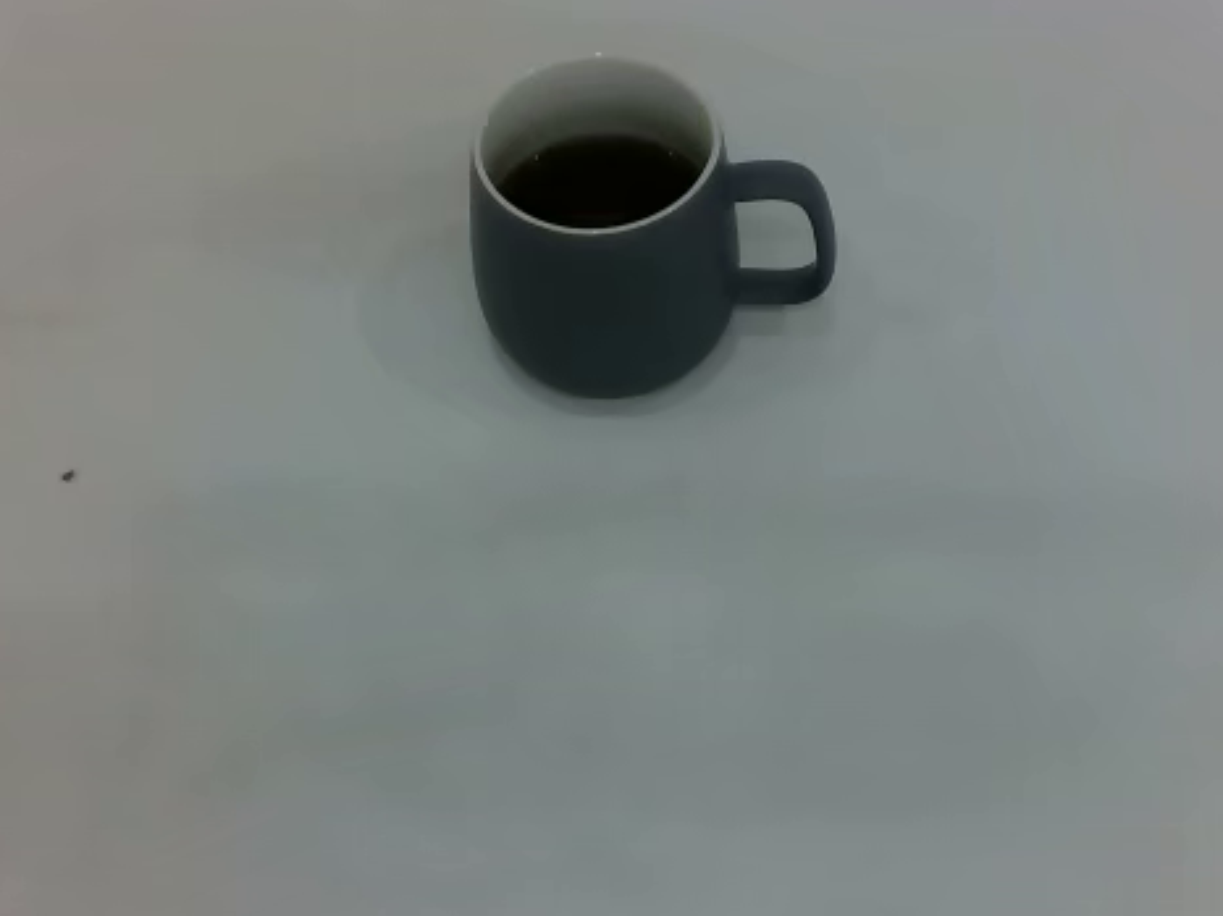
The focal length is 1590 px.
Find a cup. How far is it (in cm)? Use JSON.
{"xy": [612, 311], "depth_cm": 57.8}
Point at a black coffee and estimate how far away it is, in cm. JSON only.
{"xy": [583, 182], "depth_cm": 60.2}
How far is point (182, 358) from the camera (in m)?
0.665
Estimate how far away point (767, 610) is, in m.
0.611
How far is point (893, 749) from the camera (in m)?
0.583
